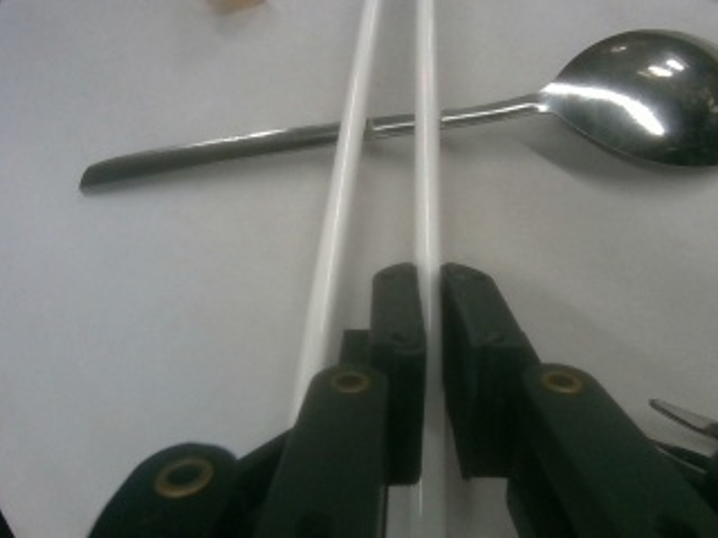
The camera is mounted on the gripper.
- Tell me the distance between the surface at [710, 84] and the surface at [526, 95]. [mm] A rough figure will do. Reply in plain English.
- I get 42 mm.
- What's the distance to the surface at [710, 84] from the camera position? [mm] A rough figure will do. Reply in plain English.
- Around 111 mm.
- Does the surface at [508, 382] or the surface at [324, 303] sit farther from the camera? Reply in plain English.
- The surface at [324, 303], by depth.
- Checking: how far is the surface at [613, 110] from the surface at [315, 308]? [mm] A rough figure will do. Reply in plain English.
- Just about 86 mm.
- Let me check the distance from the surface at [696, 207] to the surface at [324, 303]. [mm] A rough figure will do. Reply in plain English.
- The distance is about 90 mm.
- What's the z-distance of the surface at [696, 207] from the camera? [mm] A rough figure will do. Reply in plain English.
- The camera is 108 mm from the surface at [696, 207].
